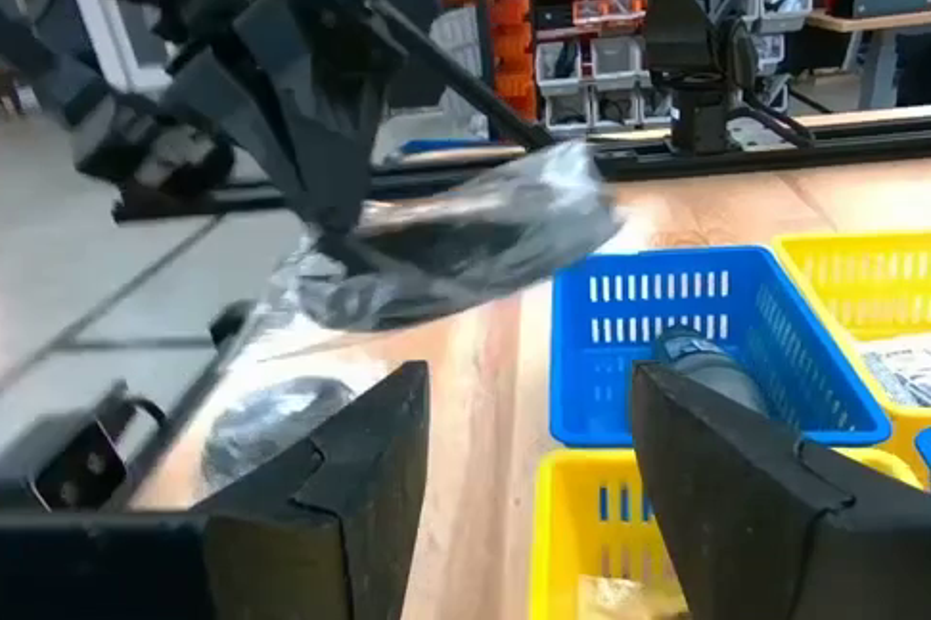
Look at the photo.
Compared with the fingertips, the blue basket at <717, 287> sits off to the side by 12.6 cm right.
Measured along the approach axis, the fingertips are short of the blue basket at <717, 287> by 21.9 cm.
The along-axis distance from the fingertips to the yellow basket at <891, 284> works out to 21.1 cm.
To grasp the yellow basket at <891, 284>, the jaws have to slide right.
